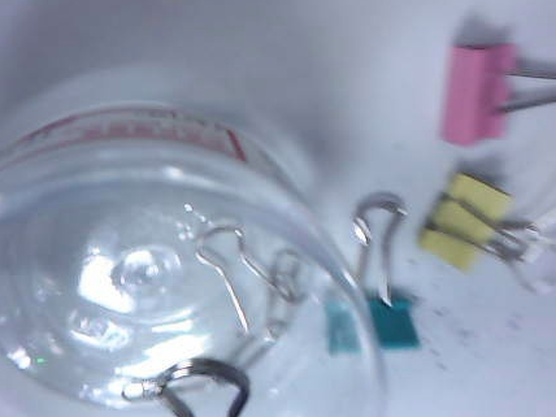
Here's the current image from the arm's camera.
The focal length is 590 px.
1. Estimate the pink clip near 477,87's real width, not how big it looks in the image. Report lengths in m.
0.019 m
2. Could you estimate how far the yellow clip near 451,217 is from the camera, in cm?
17.6 cm
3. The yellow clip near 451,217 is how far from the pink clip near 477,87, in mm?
38 mm
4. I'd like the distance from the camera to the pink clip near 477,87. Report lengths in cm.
16.3 cm
